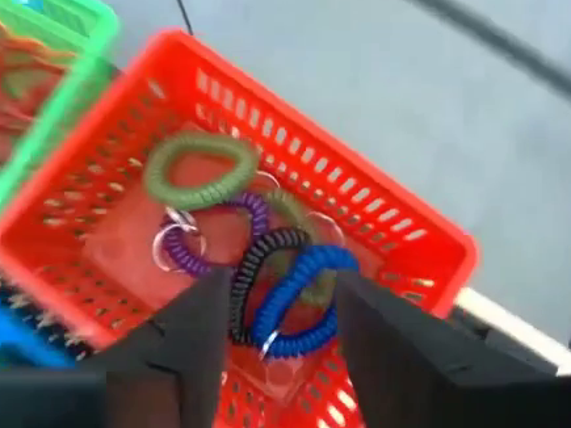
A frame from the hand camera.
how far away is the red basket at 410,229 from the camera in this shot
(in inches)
7
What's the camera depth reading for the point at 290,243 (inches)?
7
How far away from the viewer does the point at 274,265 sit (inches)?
8
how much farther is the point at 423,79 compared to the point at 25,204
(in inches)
12
